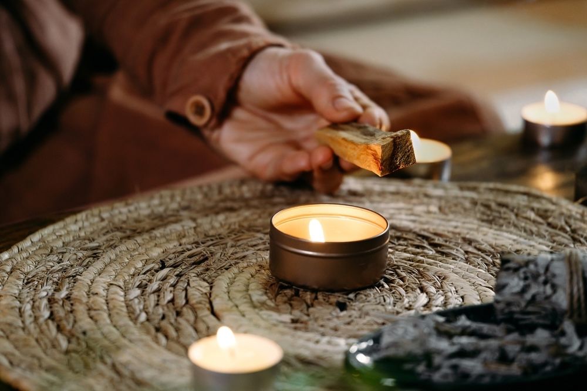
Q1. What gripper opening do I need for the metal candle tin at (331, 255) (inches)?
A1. I'd say 2.3 in.

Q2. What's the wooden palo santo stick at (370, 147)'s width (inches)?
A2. About 0.9 in.

